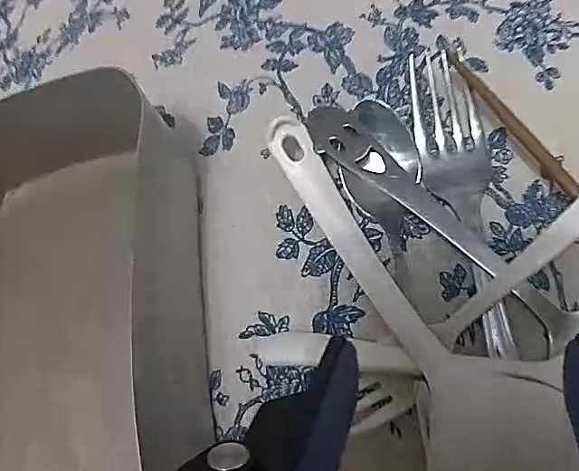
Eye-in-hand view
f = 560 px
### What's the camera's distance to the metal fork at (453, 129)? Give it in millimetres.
206 mm

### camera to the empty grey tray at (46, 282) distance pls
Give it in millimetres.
226 mm

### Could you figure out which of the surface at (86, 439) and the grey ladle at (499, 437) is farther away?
the surface at (86, 439)

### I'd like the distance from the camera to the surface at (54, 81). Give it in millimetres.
197 mm

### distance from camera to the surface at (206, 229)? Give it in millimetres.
217 mm

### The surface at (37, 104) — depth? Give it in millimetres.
206 mm

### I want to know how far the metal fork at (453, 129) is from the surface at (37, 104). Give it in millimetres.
169 mm

